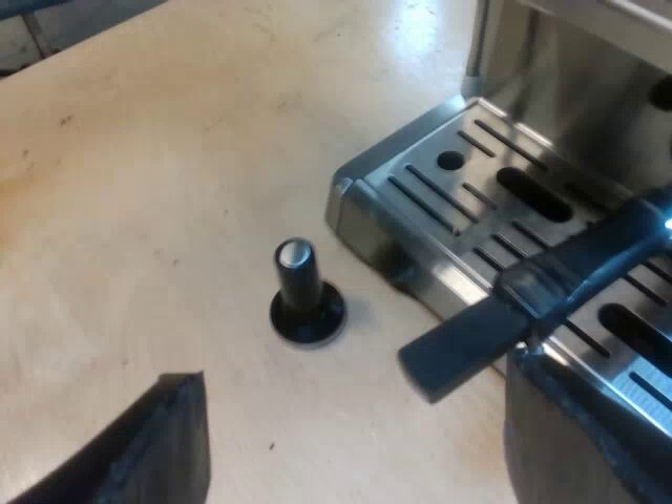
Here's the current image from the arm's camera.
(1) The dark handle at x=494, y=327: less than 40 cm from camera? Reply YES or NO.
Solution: YES
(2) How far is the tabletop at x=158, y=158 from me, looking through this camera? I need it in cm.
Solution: The camera is 53.6 cm from the tabletop at x=158, y=158.
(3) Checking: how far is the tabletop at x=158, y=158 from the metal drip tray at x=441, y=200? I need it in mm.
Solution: I'd say 256 mm.
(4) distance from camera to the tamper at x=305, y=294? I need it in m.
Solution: Somewhere near 0.391 m.
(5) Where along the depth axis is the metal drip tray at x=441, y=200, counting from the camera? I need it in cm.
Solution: That's 40.9 cm.
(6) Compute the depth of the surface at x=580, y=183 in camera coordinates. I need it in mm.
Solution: 410 mm, roughly.
